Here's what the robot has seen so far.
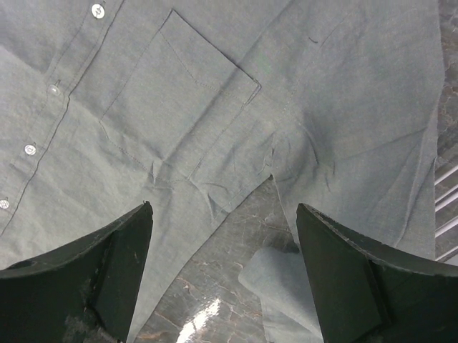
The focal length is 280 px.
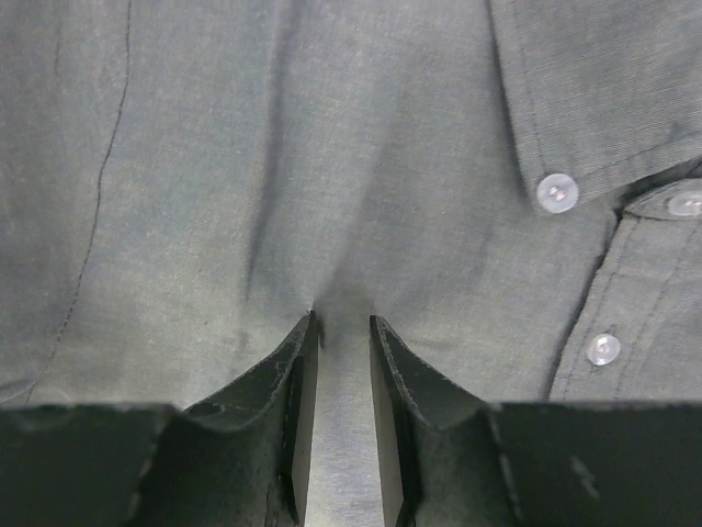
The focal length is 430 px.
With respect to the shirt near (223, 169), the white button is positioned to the right in the frame.
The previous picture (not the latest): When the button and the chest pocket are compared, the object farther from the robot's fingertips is the button.
